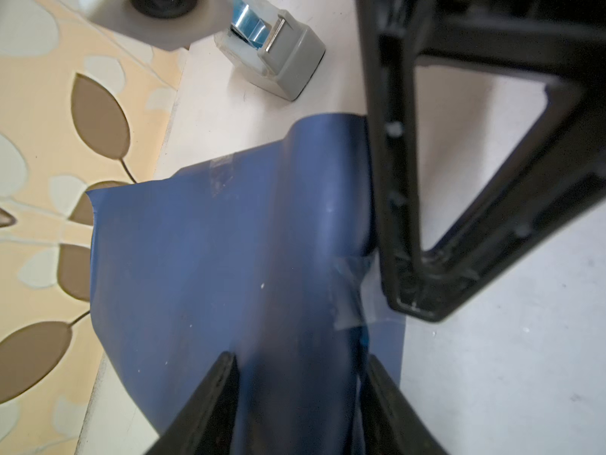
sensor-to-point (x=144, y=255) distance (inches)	7
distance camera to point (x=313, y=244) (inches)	3
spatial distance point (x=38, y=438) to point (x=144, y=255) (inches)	16
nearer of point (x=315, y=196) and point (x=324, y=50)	point (x=315, y=196)
